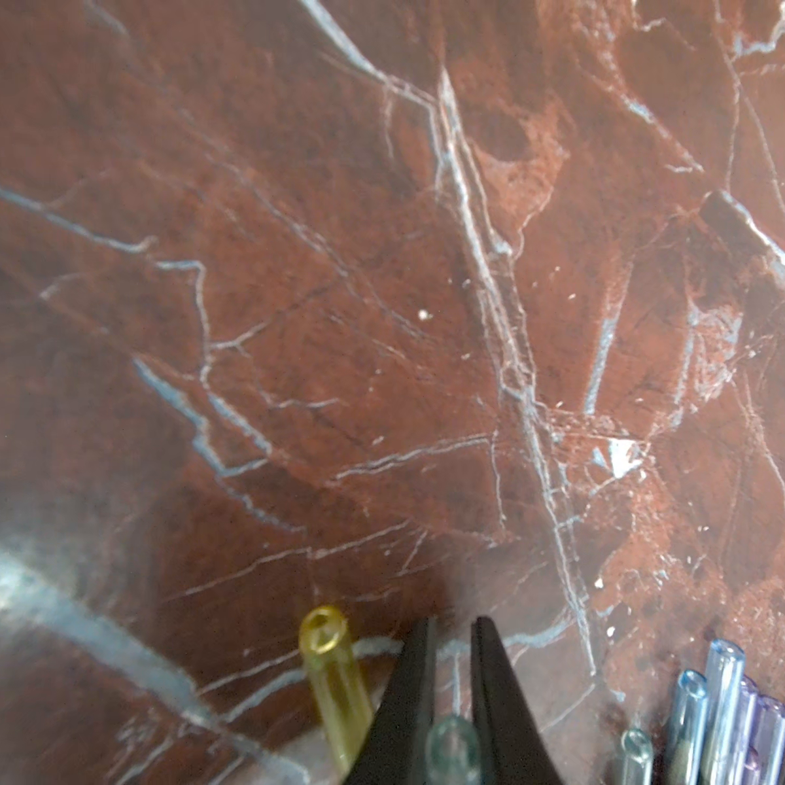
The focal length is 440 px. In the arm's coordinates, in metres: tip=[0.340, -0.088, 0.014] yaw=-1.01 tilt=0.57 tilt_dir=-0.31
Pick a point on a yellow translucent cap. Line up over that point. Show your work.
Yellow translucent cap: at (333, 670)
Where the gripper would land: (443, 629)
Error right in the image ≈ -0.025 m
Error up in the image ≈ 0.003 m
Image right, in the arm's axes = (cos(yaw), sin(yaw)) = (cos(-1.01), sin(-1.01)) = (0.532, -0.847)
Image up, in the arm's axes = (-sin(yaw), cos(yaw)) = (0.847, 0.532)
Move = error right * image right + error up * image up = -0.025 * (0.532, -0.847) + 0.003 * (0.847, 0.532) = (-0.011, 0.023) m
Target = tip + move = (0.340, -0.088) + (-0.011, 0.023) = (0.329, -0.065) m
Distance to move = sqrt((-0.011)^2 + 0.023^2) = 0.025 m
Lined up before moving (within 0.02 m)? 0.025 >= 0.02, so no
